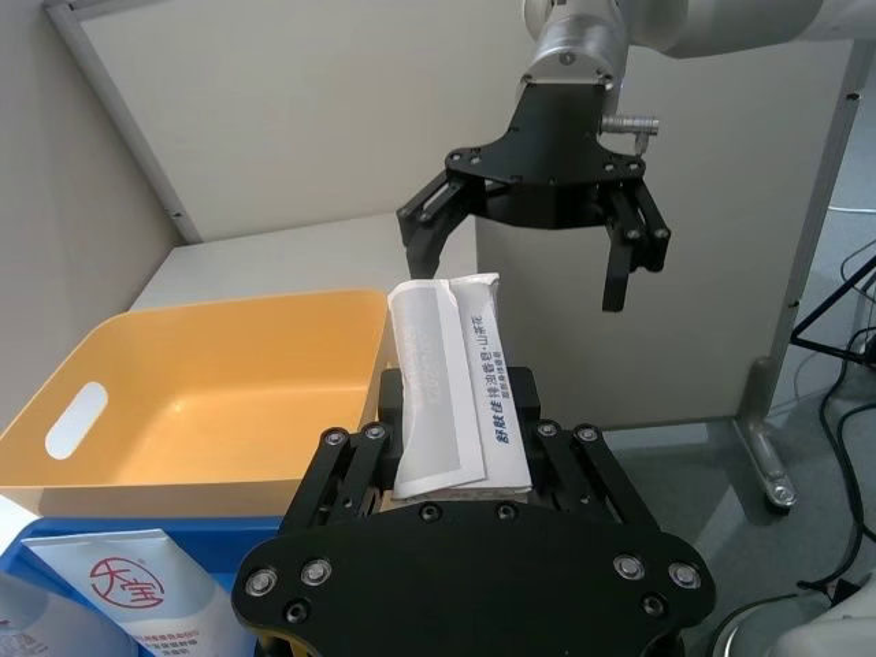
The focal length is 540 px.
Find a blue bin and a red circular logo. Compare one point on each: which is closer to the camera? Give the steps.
Blue bin: pixel (216, 544), depth ≈ 40.2 cm
Red circular logo: pixel (123, 582), depth ≈ 27.4 cm
Depths: 27.4 < 40.2
Closer to the camera: red circular logo
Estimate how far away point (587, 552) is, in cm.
11.0
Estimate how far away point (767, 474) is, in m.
1.22
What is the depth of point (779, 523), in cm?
122.0
